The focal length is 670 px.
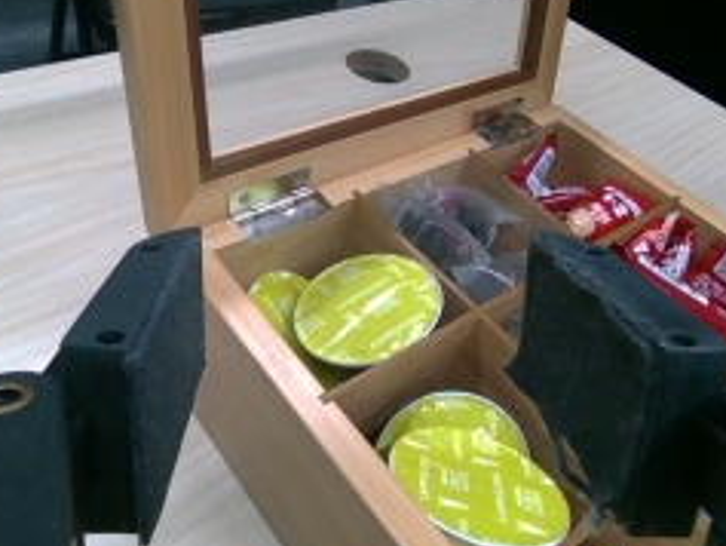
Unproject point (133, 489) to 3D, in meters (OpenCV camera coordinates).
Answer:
(-0.026, 0.025, 0.075)

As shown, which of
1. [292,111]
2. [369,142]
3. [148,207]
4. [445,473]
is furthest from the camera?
[369,142]

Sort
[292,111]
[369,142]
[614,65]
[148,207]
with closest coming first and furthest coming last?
[148,207], [292,111], [369,142], [614,65]

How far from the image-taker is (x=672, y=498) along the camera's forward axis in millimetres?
78

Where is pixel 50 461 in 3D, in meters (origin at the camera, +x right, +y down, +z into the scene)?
(-0.029, 0.017, 0.059)

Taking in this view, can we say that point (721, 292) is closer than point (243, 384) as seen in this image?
No

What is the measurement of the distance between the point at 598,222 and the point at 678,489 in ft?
0.778

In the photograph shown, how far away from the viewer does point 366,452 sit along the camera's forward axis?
18.8 cm

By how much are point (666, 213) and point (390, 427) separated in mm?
169

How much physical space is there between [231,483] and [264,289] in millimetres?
74

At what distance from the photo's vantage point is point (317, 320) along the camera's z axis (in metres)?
0.238

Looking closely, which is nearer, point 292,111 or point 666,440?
point 666,440

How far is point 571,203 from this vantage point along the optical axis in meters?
0.331

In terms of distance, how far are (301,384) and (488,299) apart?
8.4 cm

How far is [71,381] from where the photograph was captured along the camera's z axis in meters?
0.072

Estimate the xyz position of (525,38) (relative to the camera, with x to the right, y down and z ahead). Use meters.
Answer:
(0.079, -0.115, 0.329)

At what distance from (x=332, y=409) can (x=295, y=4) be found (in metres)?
0.150

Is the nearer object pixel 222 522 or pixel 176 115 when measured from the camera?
pixel 176 115

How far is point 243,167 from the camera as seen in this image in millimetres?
240

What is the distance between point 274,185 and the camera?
25.2 centimetres

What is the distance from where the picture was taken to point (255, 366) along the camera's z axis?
8.03 inches

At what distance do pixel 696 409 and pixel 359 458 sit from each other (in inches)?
4.87

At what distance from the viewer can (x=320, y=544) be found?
212 millimetres
